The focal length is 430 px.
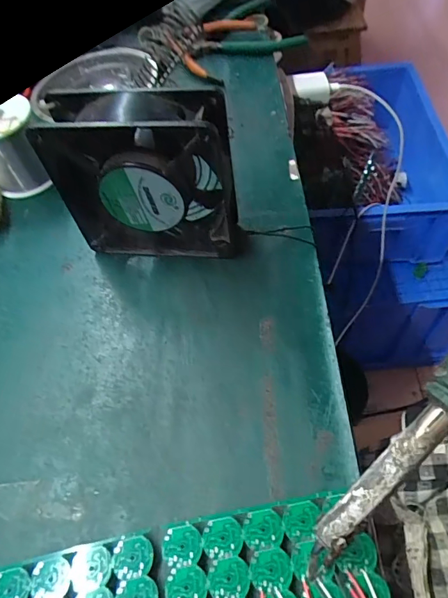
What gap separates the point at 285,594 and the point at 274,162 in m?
0.335

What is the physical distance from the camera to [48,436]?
0.272m

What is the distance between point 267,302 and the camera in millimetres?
318

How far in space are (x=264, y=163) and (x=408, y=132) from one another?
2.611 feet

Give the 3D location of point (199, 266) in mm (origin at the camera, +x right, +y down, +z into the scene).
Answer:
(-19, -26, 337)

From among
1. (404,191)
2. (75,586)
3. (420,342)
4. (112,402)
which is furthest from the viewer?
(420,342)

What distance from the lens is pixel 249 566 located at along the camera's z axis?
21.7cm

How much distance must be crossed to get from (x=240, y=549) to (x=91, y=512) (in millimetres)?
88

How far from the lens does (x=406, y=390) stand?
1.127 m

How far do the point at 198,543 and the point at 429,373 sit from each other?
1079 mm

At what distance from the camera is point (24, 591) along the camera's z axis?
0.720 ft

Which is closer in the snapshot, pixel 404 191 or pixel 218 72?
pixel 218 72

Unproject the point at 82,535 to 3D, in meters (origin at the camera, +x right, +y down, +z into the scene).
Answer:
(-0.079, 0.132, 0.238)

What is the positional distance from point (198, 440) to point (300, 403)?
0.222 feet

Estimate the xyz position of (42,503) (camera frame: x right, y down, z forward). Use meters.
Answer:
(-0.106, 0.120, 0.250)

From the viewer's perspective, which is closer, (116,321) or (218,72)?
(116,321)

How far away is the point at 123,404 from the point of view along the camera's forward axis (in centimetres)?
28.0

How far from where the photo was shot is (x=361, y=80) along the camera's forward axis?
1.024 meters

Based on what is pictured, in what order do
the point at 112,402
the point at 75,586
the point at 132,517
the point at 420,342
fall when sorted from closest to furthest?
the point at 75,586
the point at 132,517
the point at 112,402
the point at 420,342

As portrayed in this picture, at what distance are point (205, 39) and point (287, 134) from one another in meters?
0.193

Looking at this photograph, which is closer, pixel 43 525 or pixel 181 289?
pixel 43 525

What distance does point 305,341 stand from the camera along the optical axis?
0.963 feet

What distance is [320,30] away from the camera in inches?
44.58
